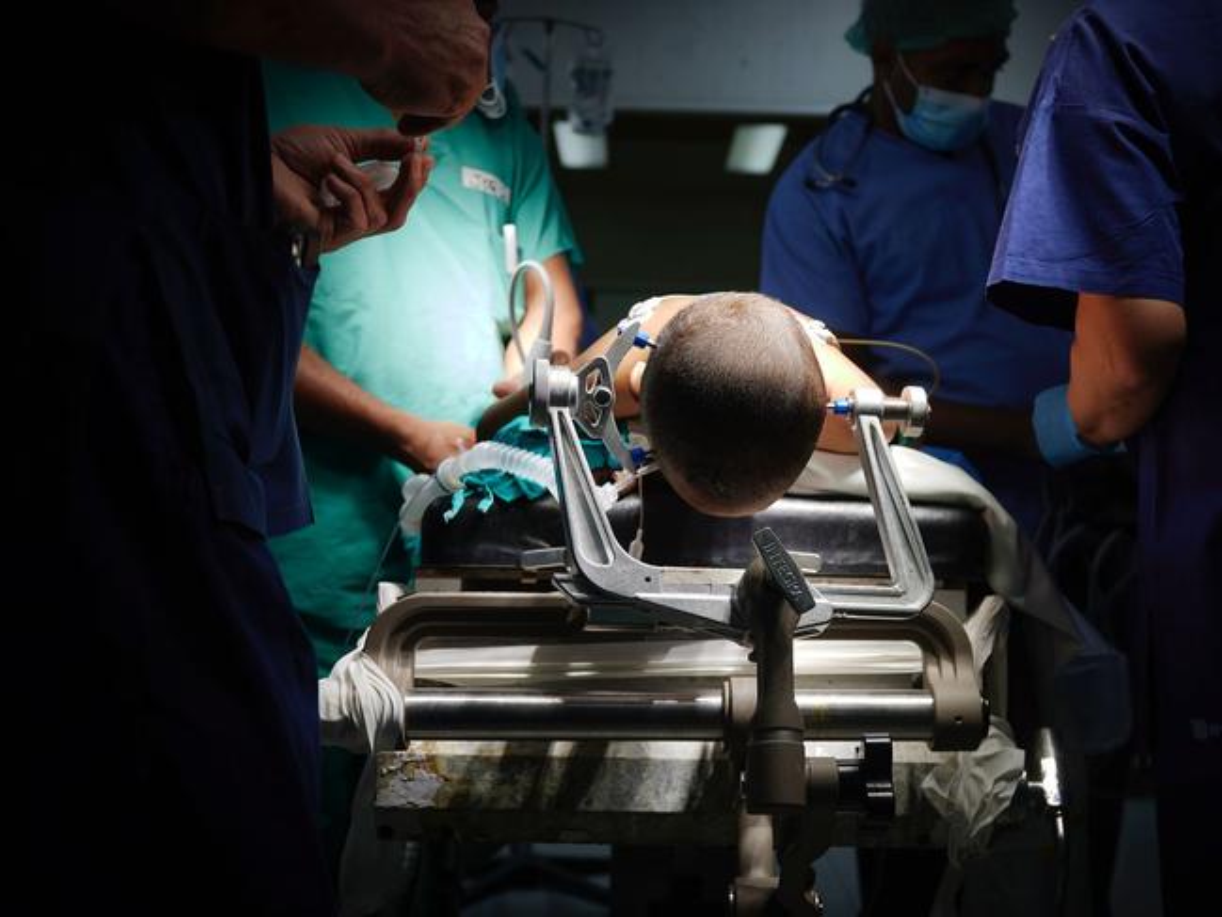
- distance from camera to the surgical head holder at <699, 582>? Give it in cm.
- approximately 164.3 centimetres
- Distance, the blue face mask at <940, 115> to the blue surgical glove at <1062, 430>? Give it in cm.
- approximately 57.8 centimetres
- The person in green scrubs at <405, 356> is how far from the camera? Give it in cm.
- approximately 238.3 centimetres
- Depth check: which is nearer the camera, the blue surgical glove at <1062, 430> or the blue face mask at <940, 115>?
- the blue surgical glove
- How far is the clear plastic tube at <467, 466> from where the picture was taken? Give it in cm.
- approximately 191.3 centimetres
